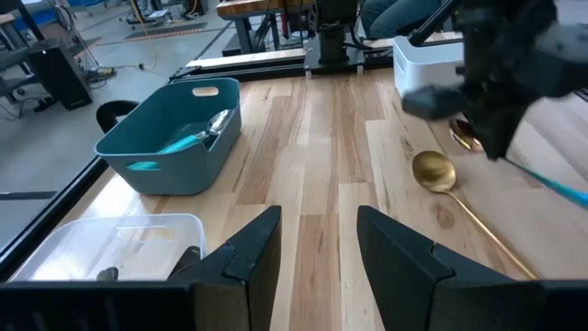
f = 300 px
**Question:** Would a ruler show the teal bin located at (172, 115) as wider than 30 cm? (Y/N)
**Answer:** N

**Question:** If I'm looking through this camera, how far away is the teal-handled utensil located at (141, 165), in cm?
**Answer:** Close to 35.7 cm.

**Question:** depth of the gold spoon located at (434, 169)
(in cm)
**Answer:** It's 35.0 cm away.

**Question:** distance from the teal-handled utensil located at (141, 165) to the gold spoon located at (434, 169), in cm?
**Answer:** Roughly 34.9 cm.

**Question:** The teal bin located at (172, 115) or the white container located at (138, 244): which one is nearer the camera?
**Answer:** It's the white container.

